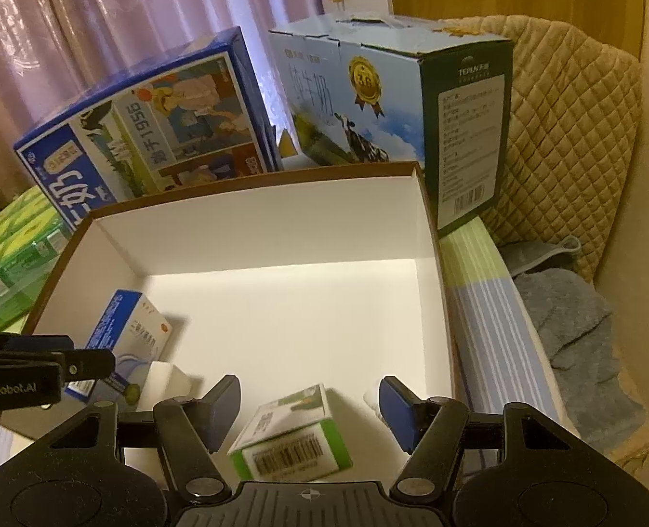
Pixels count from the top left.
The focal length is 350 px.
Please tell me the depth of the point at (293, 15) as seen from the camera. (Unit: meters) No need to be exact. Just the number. 1.03
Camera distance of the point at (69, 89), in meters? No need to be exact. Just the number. 1.02
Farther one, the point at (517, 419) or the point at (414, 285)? point at (414, 285)
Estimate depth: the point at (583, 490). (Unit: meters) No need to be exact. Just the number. 0.04
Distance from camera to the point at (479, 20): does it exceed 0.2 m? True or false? true
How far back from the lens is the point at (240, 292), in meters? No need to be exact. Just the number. 0.37
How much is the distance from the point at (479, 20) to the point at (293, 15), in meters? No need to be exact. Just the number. 0.92
